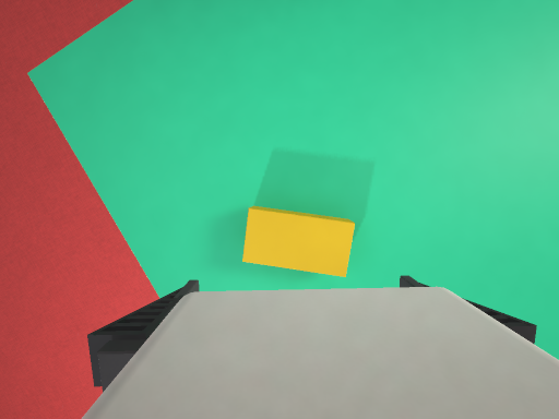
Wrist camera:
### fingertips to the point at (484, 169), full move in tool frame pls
Right by 176 millimeters, up by 69 millimeters, forward by 92 millimeters.

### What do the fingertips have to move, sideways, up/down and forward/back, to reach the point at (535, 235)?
Right by 226 millimeters, up by 9 millimeters, forward by 87 millimeters.

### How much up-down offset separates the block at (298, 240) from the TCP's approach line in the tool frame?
Up by 7 millimeters.

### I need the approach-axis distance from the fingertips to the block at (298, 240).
77 millimeters.

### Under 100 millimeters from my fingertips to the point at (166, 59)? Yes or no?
No.

